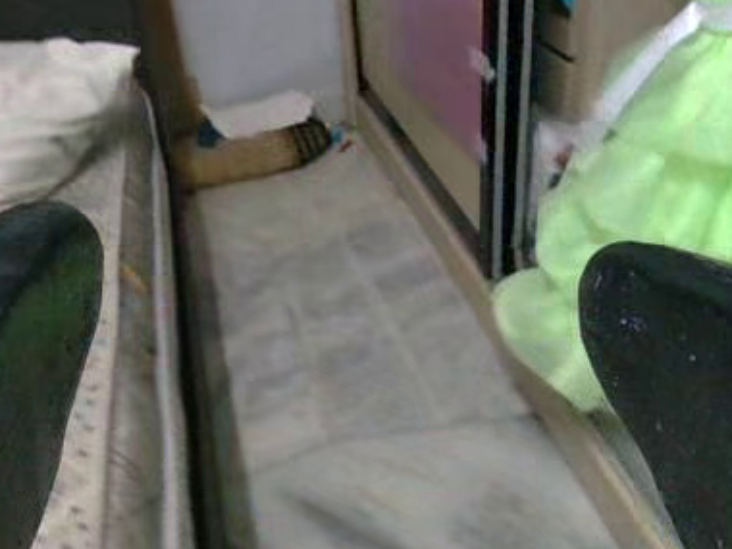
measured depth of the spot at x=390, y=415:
1.135 metres.
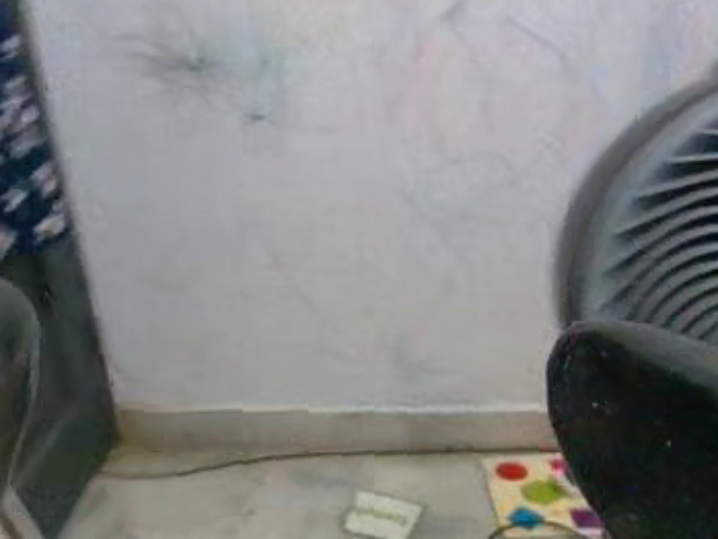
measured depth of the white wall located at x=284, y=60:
1.251 metres.
